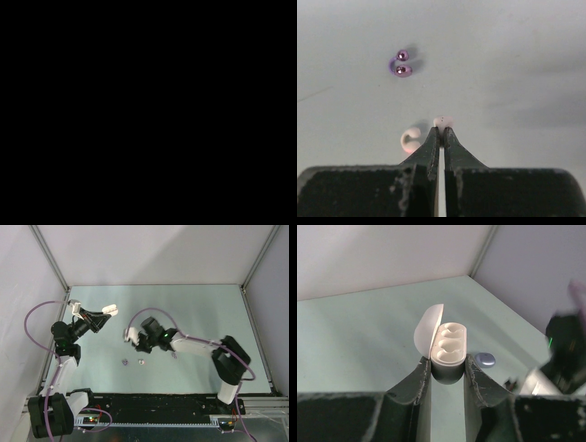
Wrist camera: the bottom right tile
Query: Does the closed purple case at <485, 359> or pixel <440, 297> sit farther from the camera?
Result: Pixel <440, 297>
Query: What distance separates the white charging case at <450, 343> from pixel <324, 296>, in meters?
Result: 0.552 meters
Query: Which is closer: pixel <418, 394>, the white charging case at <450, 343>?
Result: Pixel <418, 394>
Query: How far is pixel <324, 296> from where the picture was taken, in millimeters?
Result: 561 millimeters
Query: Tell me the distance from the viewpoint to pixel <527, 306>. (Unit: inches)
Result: 35.1 inches
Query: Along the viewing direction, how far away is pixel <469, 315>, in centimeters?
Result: 72.7 centimeters
